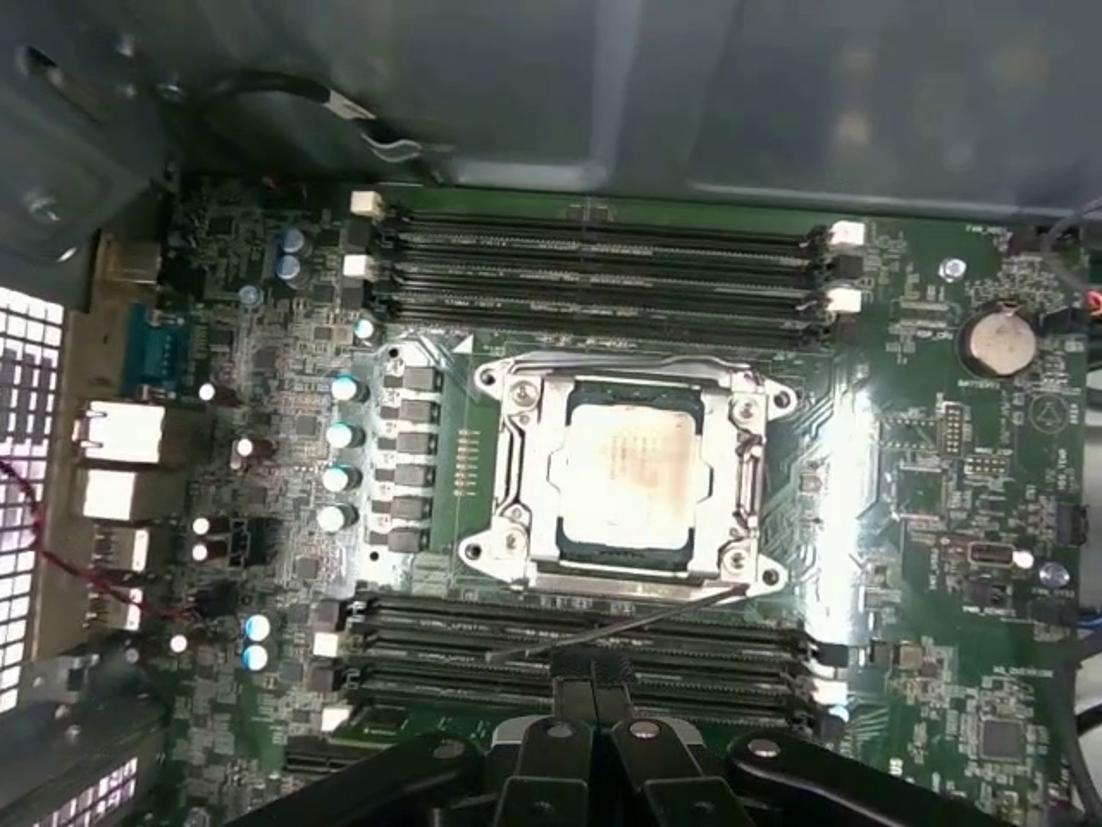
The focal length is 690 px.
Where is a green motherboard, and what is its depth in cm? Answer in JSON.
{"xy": [897, 357], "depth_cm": 21.9}
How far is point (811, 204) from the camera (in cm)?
22.0
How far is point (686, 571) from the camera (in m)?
0.212
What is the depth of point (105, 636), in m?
0.211
